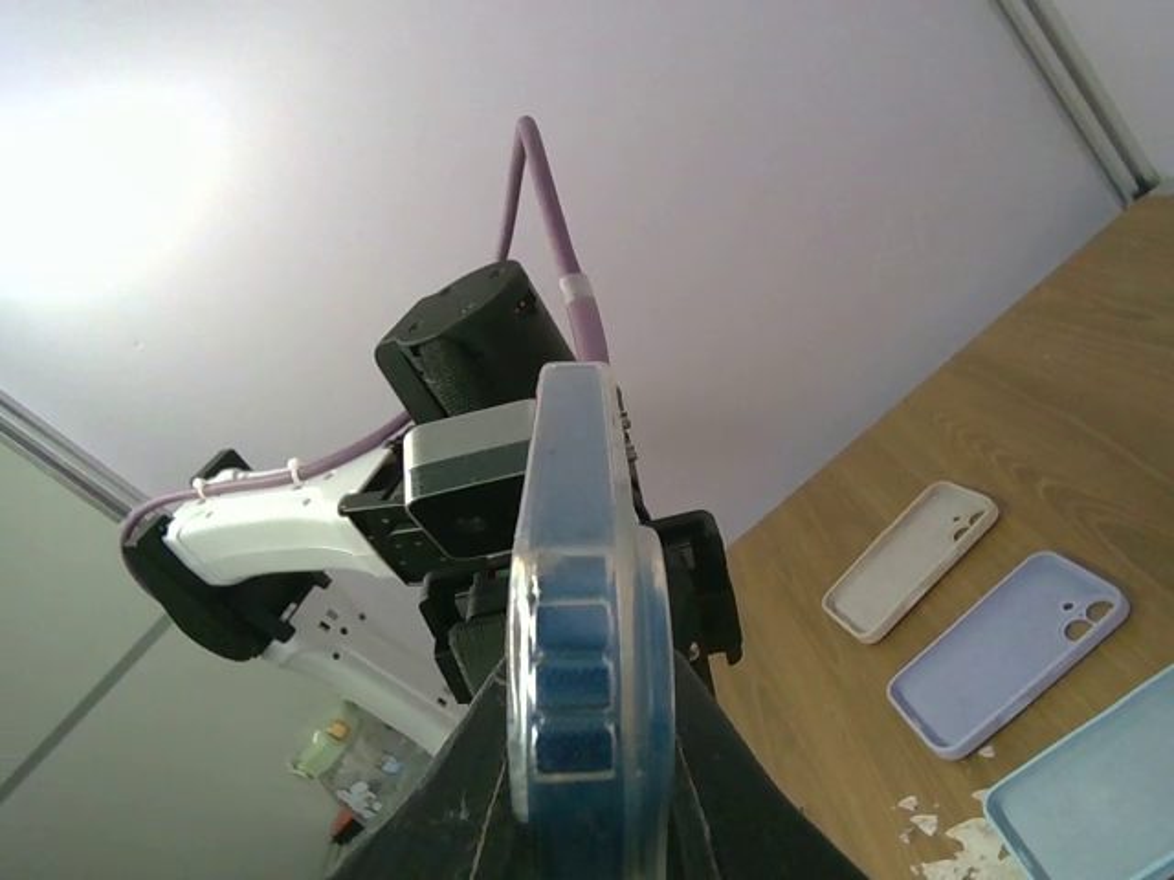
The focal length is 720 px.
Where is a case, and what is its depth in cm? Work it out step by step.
Pixel: (1030, 631)
Edge pixels: (915, 731), (1092, 574)
Span in the image = √((1092 − 915)² + (731 − 574)²) = 237 px
Actual span ≈ 15.2 cm
Depth = focal length × actual span / span in the image = 720 × 15.2 / 237 = 46.2 cm
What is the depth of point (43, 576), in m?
0.873
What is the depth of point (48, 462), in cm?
79.2
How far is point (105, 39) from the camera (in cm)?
65.6
